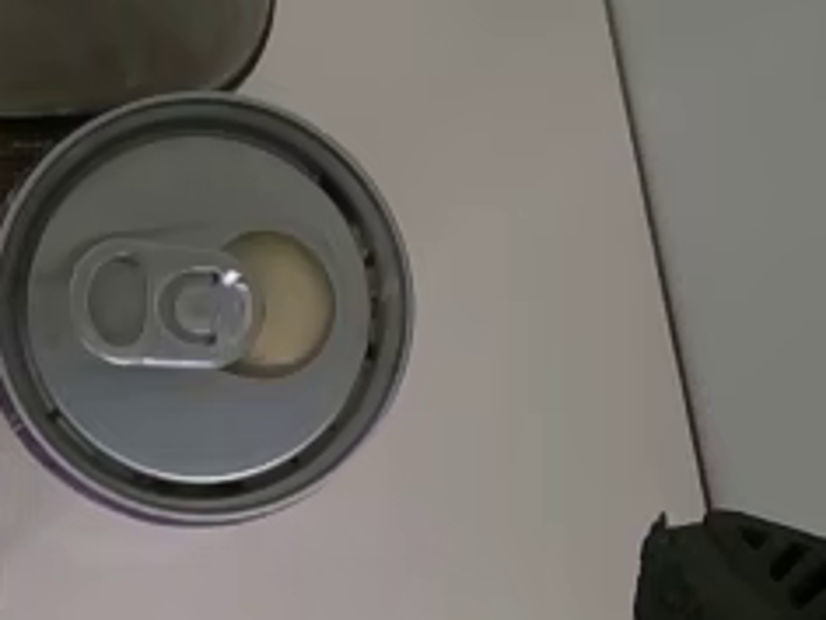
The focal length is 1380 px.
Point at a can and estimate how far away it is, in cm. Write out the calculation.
Location: (201, 285)
Edges: (199, 96), (199, 523)
Size in the image = 523 - 96 = 427 px
Real size ≈ 5.5 cm
Depth = focal length * real size / size in the image = 1380 * 5.5 / 427 = 17.8 cm
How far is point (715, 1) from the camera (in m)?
0.30
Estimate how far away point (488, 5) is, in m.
0.34
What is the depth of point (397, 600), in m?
0.34
